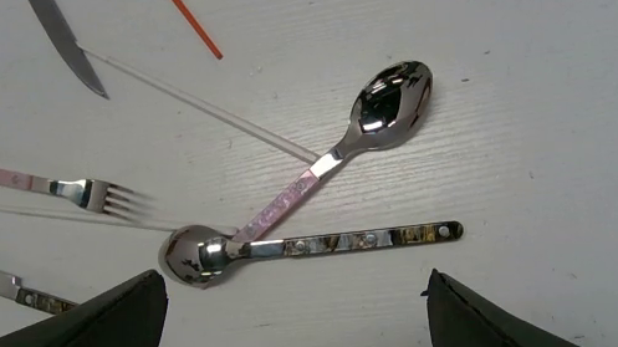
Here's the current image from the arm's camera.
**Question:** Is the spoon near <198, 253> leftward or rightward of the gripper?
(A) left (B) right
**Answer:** A

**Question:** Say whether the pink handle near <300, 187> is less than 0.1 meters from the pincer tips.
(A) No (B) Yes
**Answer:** A

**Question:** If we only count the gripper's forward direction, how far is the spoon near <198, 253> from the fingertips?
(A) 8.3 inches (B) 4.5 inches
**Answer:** B

